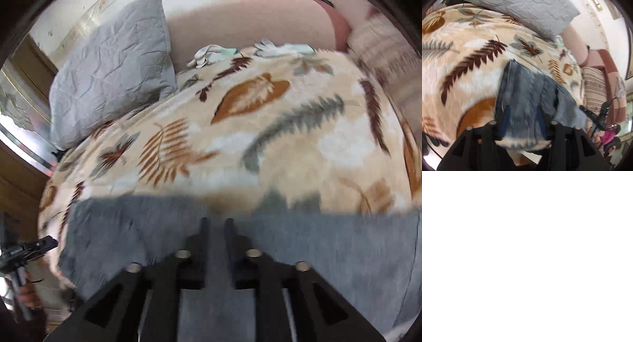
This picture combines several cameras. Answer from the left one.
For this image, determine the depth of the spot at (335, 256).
approx. 10.7 centimeters
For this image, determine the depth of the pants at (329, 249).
approx. 11.2 centimeters
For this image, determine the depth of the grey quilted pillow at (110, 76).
approx. 30.1 centimeters
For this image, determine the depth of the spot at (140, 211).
approx. 18.3 centimeters
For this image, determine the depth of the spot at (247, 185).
approx. 18.8 centimeters
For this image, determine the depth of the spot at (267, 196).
approx. 18.1 centimeters
